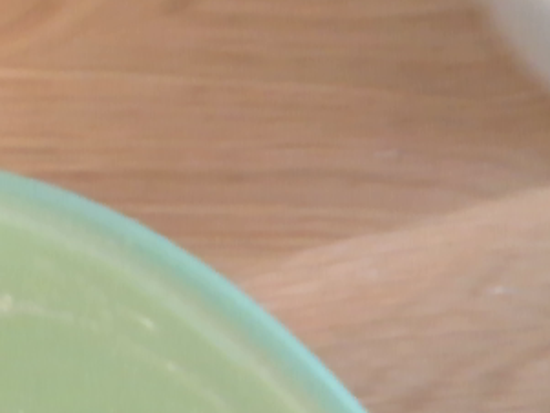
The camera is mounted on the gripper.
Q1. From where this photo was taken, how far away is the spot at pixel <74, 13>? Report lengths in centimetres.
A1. Its depth is about 21.0 centimetres.

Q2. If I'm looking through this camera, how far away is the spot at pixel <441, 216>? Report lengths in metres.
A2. Roughly 0.198 metres.

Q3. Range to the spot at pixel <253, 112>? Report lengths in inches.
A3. Looks like 8.0 inches.

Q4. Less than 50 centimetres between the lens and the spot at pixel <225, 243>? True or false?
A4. true

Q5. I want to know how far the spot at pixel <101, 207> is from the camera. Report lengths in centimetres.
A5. 20.2 centimetres.

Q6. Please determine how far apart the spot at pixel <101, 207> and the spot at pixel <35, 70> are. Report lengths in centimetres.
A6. Straight line: 3.1 centimetres.

